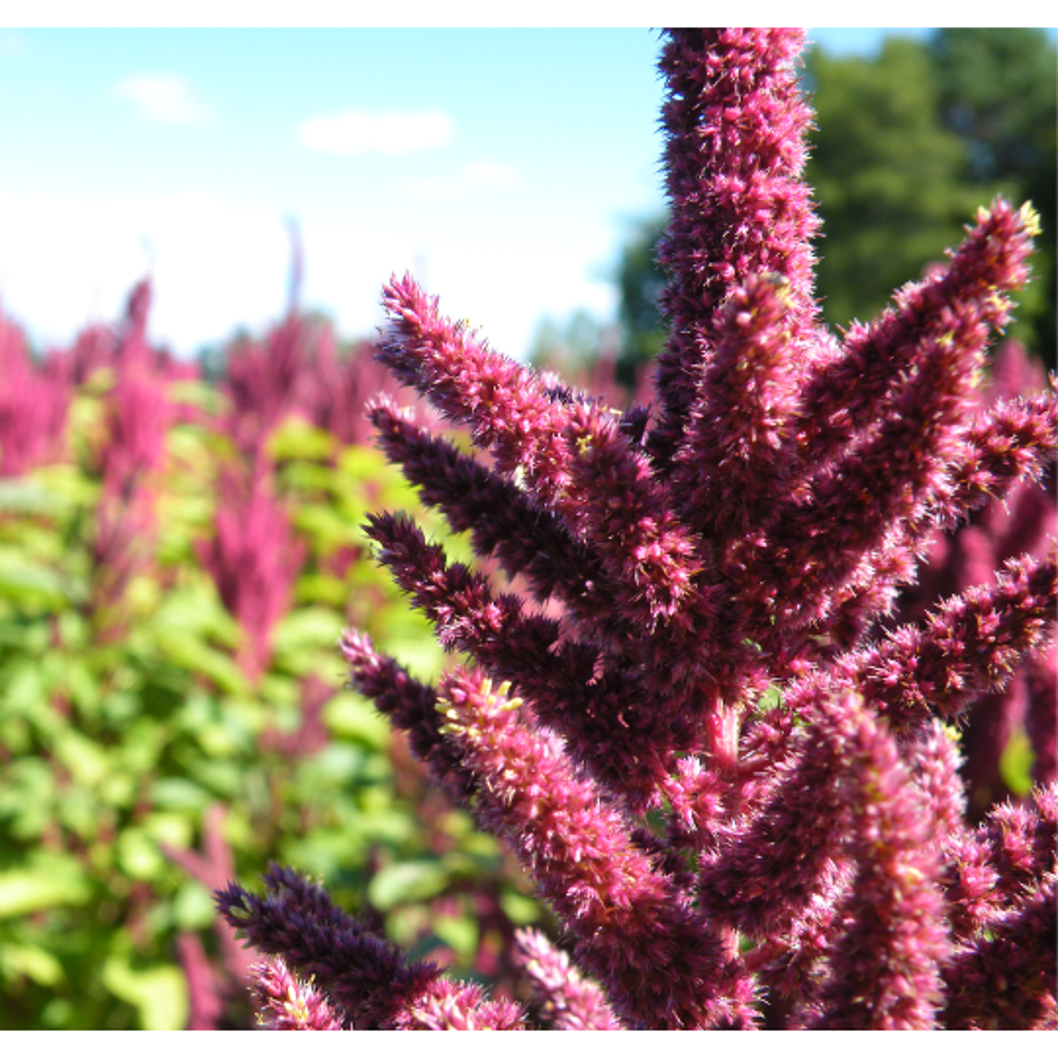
**Question:** Looking at this photo, what's the depth of the feathery flower tassel at (x=729, y=194)?
**Answer:** Maybe 15.1 in.

**Question:** How far is the pink flower spike at (x=561, y=986) from me, looking through this camera?
**Answer:** Roughly 13.5 in.

**Question:** Give me the direct distance from the pink flower spike at (x=561, y=986) to the feathery flower tassel at (x=729, y=194).
**Answer:** I get 7.8 in.

